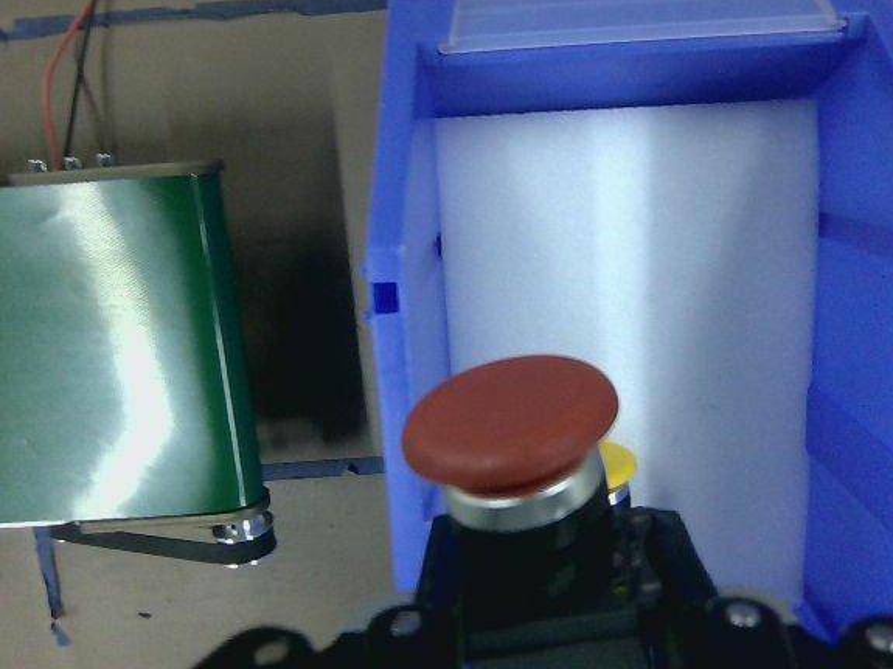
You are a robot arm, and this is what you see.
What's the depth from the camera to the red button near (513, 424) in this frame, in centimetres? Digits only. 13.3
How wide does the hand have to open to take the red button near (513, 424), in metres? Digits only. 0.041
